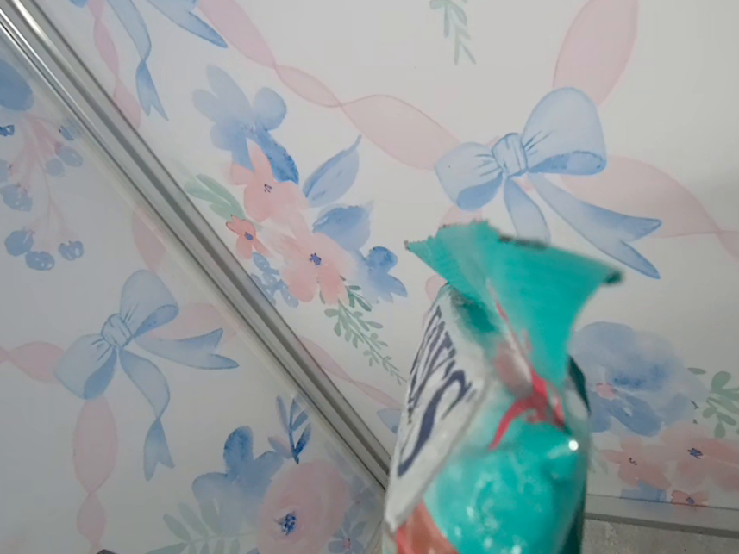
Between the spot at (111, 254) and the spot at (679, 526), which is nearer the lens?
the spot at (679, 526)
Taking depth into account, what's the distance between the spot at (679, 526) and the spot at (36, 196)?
700 mm
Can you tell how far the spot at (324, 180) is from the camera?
564 mm
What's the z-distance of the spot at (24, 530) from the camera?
565 mm
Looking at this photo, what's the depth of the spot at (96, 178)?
668 mm
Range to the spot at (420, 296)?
585 mm
